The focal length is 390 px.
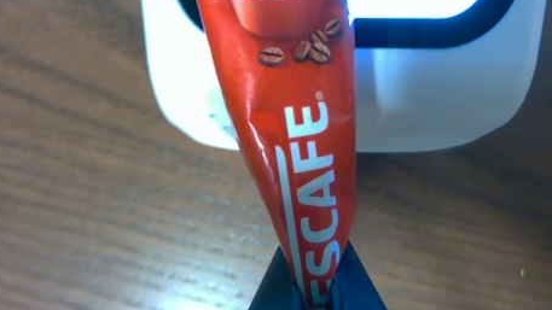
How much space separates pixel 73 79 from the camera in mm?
156

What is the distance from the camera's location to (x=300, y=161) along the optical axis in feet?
0.213

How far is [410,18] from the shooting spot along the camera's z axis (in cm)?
7.5

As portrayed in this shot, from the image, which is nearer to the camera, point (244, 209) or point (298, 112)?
point (298, 112)

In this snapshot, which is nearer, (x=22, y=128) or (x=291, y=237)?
(x=291, y=237)

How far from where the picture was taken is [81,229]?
0.156 meters

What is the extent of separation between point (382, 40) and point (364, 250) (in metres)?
0.092

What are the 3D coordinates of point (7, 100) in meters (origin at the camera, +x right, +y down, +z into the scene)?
(-0.103, -0.021, 0.158)

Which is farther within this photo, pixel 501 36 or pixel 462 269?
pixel 462 269

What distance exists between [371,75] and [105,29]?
0.118 m

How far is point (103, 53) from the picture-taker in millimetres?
155

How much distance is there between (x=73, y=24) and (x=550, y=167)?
0.626 feet

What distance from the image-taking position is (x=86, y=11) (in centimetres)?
15.5

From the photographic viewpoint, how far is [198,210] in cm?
15.2

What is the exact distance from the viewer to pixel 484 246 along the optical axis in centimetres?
14.2

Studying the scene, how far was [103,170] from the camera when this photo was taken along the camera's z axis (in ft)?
0.509

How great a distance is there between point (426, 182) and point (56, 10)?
15.8 centimetres

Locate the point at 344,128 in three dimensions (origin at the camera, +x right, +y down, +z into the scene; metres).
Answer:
(0.012, -0.005, 0.065)

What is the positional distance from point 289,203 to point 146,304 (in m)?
0.112

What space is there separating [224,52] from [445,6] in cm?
4.5

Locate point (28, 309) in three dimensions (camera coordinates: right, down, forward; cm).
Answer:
(-9.3, 5.8, 15.9)
